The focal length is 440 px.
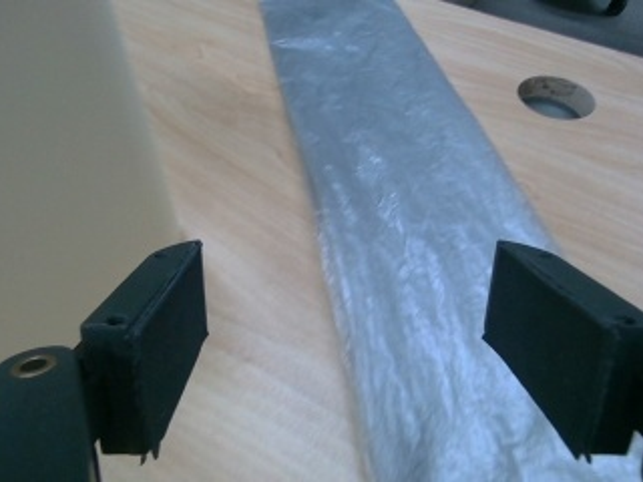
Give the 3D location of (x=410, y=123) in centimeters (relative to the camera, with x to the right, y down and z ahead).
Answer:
(5.4, -7.1, 26.4)

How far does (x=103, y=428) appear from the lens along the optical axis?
2.66 inches

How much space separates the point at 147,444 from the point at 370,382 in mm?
121

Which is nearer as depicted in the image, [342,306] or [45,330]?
[45,330]

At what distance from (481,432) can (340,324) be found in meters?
0.07

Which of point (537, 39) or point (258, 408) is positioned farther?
point (537, 39)

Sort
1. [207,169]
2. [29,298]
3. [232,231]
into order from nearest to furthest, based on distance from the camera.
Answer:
[29,298] → [232,231] → [207,169]

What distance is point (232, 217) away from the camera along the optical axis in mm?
232

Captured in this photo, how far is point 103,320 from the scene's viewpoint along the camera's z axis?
0.07 meters

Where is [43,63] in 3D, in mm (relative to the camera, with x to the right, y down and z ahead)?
(-77, -49, 117)

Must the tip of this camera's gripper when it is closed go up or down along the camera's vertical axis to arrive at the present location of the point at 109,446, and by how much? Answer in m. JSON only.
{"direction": "down", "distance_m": 0.027}

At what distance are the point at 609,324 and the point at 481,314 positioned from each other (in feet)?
0.43

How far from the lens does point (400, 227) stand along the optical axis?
0.739 ft

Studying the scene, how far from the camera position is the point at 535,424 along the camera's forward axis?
163 mm

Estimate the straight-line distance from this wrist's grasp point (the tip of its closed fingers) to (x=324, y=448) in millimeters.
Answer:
89

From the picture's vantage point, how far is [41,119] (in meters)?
0.12

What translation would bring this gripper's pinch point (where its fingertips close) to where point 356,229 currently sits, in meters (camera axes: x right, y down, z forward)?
(0.012, -0.012, 0.112)

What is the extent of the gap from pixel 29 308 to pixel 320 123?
0.609 feet

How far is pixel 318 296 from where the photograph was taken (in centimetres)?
20.4

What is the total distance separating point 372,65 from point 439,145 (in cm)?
9.8

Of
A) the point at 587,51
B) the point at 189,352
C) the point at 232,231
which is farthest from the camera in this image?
the point at 587,51

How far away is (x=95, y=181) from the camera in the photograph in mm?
152

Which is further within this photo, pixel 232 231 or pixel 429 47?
pixel 429 47

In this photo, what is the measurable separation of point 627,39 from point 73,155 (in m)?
1.80

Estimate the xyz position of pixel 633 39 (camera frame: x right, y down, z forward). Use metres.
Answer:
(1.014, -0.657, 1.435)

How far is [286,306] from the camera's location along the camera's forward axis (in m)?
0.20

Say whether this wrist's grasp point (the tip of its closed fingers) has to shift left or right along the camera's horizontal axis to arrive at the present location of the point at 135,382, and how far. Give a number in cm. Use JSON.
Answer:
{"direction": "left", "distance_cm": 3.4}
